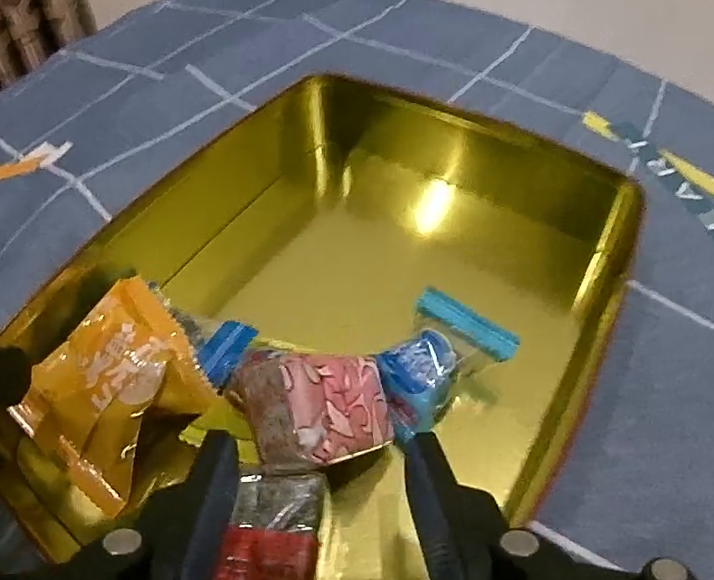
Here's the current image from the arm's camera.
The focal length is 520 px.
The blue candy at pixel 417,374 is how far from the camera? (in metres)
The camera is 0.168 m from the blue candy at pixel 417,374.

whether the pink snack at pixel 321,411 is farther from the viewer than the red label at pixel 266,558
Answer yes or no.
Yes

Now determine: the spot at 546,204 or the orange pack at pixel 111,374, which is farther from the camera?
the spot at 546,204

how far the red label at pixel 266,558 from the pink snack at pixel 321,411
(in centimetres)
Roughly 4.5 cm in a straight line.

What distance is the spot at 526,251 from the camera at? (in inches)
It's about 9.2 in away.

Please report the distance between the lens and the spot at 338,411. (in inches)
The camera is 5.8 in from the spot at 338,411.

